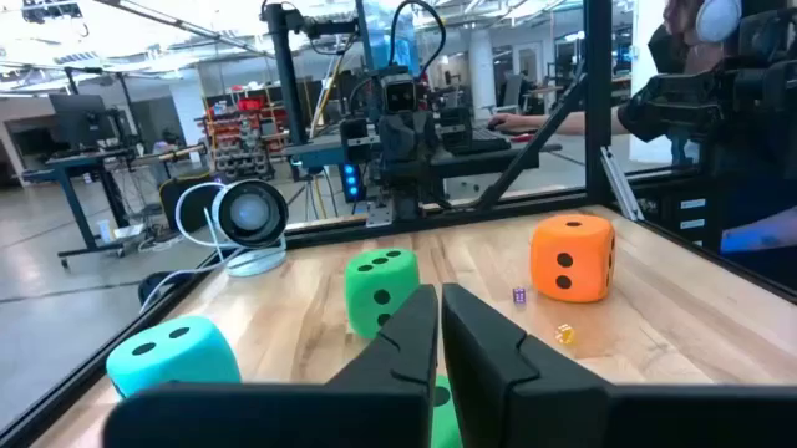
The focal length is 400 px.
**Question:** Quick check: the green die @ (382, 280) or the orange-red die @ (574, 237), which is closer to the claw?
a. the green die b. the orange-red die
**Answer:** a

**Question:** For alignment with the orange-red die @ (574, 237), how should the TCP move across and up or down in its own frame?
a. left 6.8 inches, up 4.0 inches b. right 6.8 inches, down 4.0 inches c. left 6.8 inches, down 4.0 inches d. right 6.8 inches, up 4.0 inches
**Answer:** b

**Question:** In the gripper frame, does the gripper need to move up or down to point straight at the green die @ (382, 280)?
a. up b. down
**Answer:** b

